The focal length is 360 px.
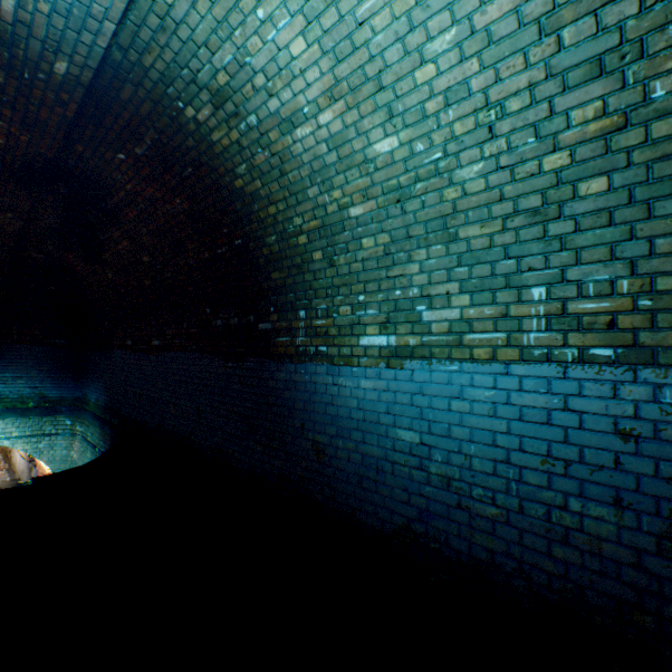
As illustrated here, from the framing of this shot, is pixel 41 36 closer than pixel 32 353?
Yes

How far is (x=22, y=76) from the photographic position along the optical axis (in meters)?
3.18

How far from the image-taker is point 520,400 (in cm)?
224

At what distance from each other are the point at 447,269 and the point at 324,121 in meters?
1.52

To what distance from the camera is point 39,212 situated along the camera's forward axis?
6580mm

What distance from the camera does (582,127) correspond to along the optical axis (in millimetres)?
1921

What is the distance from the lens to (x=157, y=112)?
138 inches

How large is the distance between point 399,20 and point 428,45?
8.9 inches

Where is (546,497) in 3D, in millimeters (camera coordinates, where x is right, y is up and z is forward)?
(1232, -945, 2117)

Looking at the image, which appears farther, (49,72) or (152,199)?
(152,199)

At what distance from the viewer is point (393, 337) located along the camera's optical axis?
115 inches

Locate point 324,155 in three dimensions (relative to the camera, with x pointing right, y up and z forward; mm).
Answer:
(-100, 1508, 2975)

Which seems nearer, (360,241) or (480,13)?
(480,13)

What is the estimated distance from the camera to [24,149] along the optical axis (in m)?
4.35

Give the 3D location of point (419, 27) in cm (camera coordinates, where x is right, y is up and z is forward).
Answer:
(49, 182, 210)

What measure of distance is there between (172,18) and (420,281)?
270 centimetres

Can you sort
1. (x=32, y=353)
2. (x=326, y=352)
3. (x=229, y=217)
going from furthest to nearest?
(x=32, y=353), (x=229, y=217), (x=326, y=352)

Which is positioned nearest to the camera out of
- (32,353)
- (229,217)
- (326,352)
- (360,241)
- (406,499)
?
(406,499)

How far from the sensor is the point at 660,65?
1.67 m

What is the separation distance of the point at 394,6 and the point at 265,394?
3.49 metres

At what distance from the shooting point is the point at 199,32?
8.76ft

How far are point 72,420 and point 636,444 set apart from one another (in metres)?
12.2

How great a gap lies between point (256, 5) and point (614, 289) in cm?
287
